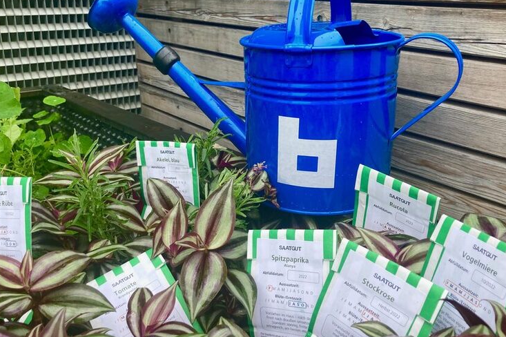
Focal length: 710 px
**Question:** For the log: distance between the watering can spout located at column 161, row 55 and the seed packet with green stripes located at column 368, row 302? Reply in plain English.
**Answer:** approx 0.498 metres

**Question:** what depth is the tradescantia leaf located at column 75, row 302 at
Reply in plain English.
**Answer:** 0.609 metres or so.

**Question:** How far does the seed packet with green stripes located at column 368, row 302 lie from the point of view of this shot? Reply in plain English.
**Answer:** Approximately 0.606 metres.

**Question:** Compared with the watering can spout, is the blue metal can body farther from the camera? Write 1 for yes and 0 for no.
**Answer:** 0

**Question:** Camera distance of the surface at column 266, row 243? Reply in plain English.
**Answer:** The camera is 0.665 metres from the surface at column 266, row 243.

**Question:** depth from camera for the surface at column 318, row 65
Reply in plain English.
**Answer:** Close to 0.779 metres.

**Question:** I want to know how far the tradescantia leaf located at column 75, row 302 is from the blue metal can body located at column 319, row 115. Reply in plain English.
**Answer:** ~0.347 metres

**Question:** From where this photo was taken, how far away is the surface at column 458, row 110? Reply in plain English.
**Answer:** Its depth is about 0.916 metres.

